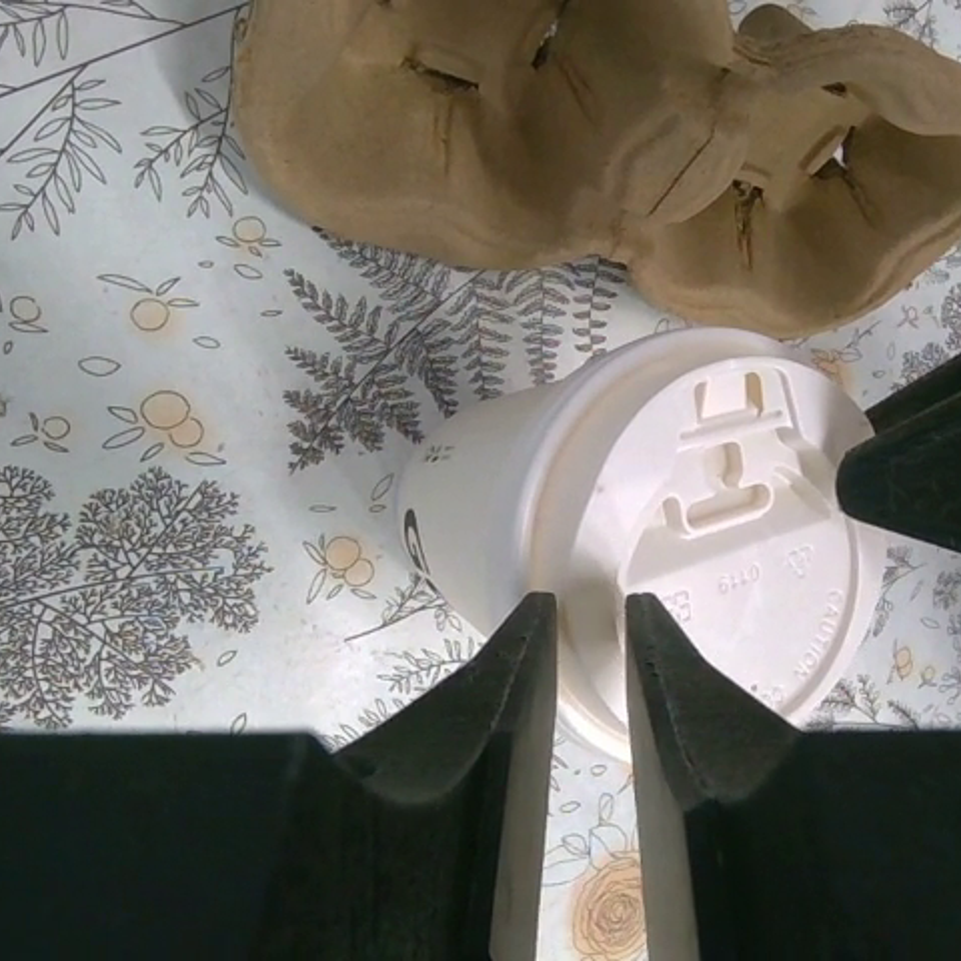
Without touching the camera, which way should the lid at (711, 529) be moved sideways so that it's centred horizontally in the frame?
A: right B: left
B: left
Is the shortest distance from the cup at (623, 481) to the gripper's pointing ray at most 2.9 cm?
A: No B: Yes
B: Yes
